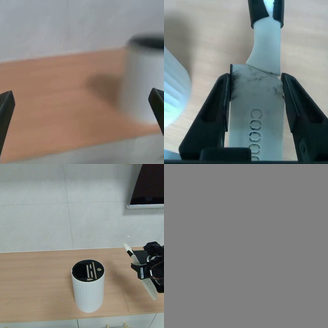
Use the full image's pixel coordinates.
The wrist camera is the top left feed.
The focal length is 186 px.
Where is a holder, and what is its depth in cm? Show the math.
Position in the image: (151, 79)
Edges: (141, 122), (163, 36)
Apparent size = sqrt((163 - 141)**2 + (122 - 36)**2) = 89 px
Physical size ~ 23.0 cm
Depth = focal length * physical size / apparent size = 186 * 23.0 / 89 = 48.1 cm
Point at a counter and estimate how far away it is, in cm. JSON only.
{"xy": [30, 107], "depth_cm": 58.2}
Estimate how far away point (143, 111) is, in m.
0.493
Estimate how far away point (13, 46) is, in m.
0.874
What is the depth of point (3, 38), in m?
0.839
